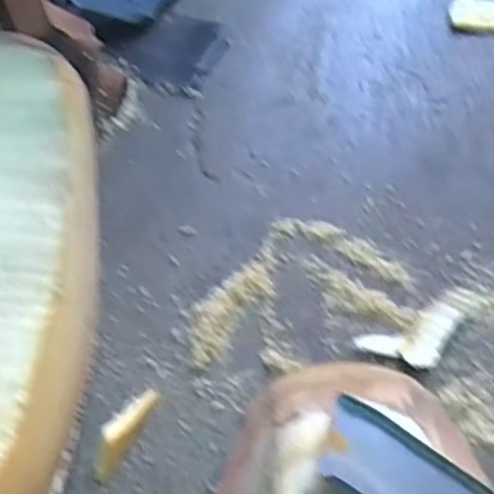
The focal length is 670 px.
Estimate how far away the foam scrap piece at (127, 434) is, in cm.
55.8
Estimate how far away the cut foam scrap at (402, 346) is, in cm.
59.8
